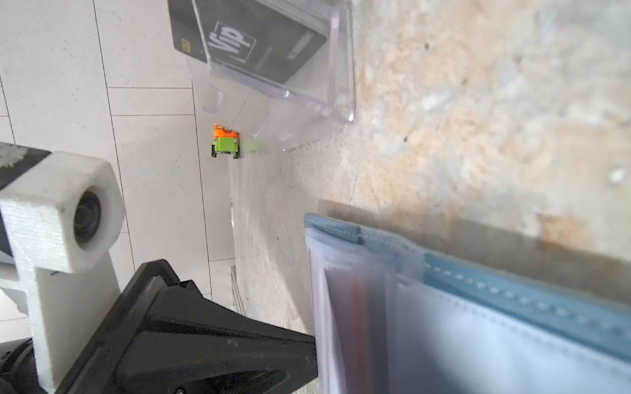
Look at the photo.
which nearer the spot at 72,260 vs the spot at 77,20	The spot at 72,260
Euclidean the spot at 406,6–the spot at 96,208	12 cm
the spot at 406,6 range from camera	10 cm
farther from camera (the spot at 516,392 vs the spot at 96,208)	The spot at 96,208
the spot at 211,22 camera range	14 cm
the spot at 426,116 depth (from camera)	9 cm
